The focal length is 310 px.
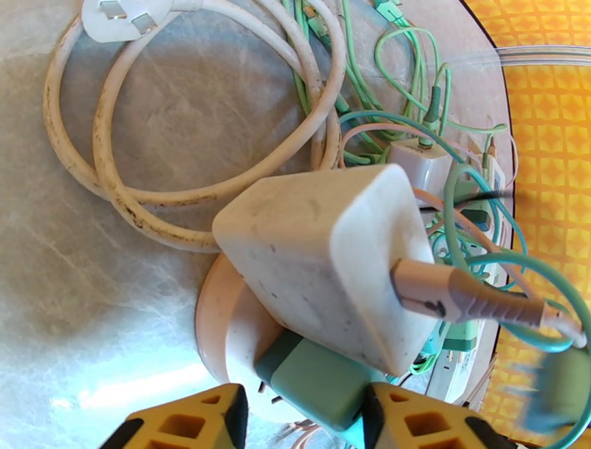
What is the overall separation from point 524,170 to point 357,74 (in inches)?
23.95

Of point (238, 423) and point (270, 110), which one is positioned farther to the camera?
point (270, 110)

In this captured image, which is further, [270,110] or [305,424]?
[305,424]

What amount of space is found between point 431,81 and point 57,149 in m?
0.289

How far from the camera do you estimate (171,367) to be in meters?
0.120

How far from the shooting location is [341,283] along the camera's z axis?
2.37 inches

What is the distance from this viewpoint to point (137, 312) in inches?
4.30

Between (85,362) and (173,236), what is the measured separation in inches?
2.63

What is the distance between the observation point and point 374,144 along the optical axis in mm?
183

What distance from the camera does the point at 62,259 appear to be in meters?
0.088

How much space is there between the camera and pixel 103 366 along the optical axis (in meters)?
0.099

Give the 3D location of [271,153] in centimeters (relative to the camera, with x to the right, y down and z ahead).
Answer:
(-1.2, -3.7, 13.3)

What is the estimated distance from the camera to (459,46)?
29.8cm

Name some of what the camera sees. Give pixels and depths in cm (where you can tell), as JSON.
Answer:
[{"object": "grubby white cord", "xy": [104, 169]}, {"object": "grey connector", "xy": [442, 292], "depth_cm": 5.9}, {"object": "large white charger", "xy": [318, 258], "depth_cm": 5.9}, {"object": "green adapter", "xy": [318, 379], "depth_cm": 9.1}]

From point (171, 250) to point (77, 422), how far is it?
94mm

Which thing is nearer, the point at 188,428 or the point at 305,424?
the point at 188,428

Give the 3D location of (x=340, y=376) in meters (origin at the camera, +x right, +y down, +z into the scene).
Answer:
(0.013, 0.043, 0.088)

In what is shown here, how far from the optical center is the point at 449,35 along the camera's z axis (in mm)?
277
